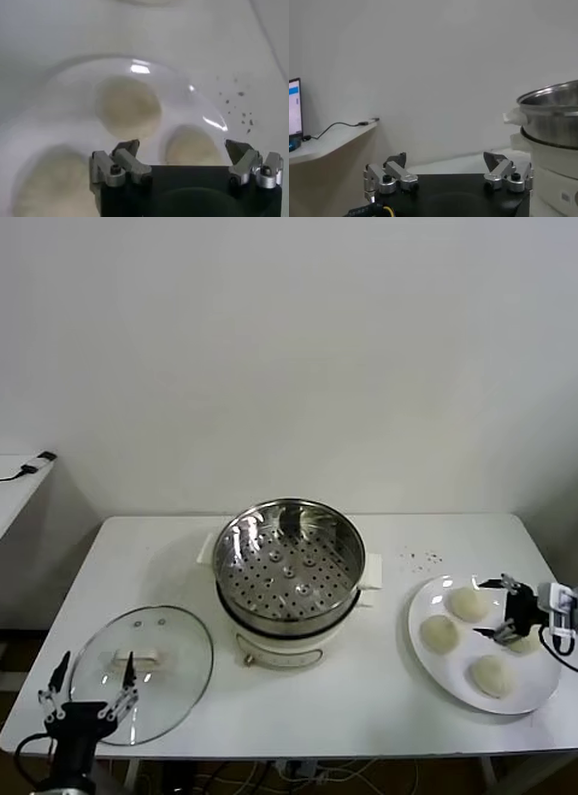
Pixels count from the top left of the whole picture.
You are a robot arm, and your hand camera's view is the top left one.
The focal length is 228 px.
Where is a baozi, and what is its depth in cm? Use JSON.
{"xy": [128, 105], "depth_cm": 30.6}
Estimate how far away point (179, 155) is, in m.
0.318
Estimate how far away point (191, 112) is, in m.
0.341
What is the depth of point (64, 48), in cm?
30.2
